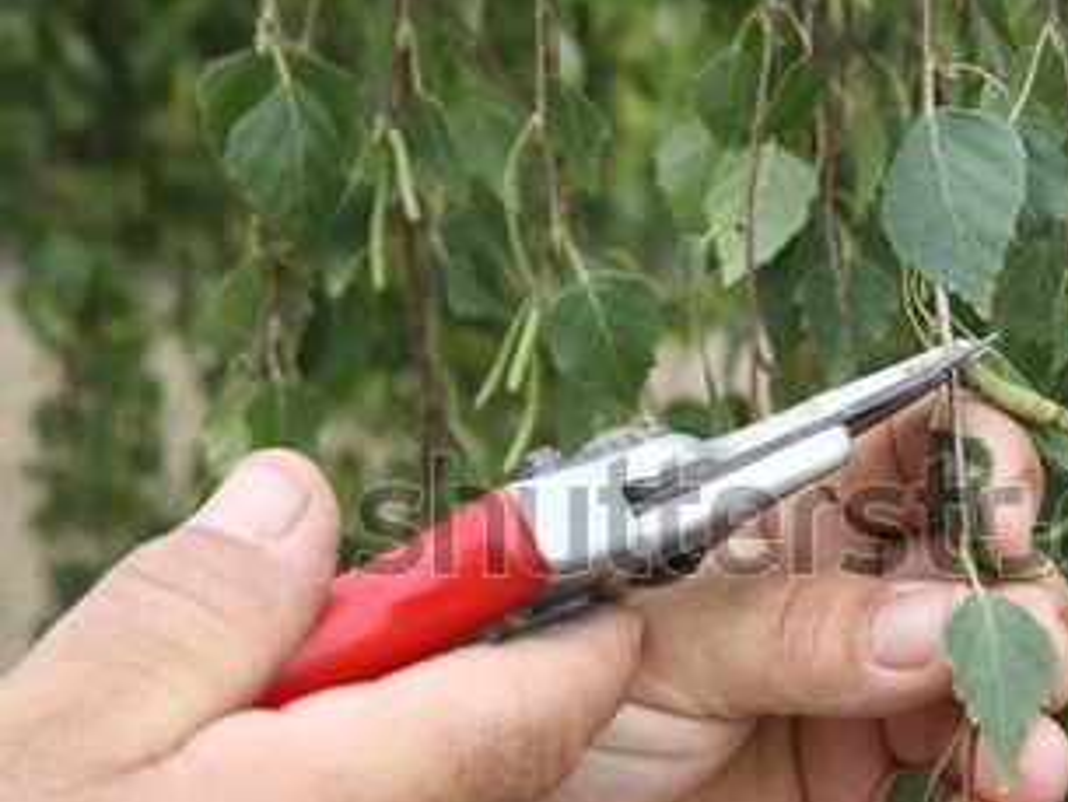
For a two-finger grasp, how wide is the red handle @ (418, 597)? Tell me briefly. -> 2.0 centimetres
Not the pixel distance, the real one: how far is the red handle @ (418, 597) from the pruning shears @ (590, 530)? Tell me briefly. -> They're about 3.3 centimetres apart.
